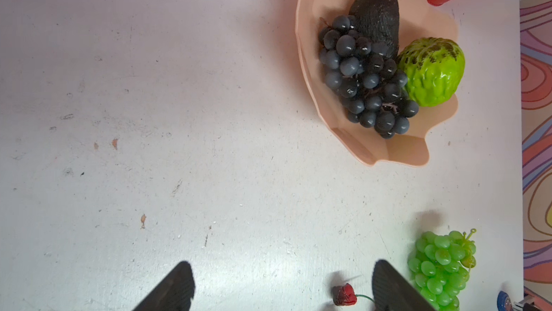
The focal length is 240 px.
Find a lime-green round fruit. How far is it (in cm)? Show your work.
Pixel: (433, 58)
Opposite edges: (423, 38), (445, 101)
Apparent size = √((445 − 423)² + (101 − 38)²) = 67 px
Physical size ≈ 7.5 cm
Distance = focal length × physical size ÷ apparent size = 240 × 7.5 ÷ 67 = 26.9 cm
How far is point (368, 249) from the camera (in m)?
0.319
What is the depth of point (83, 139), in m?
0.180
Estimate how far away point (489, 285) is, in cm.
47.1
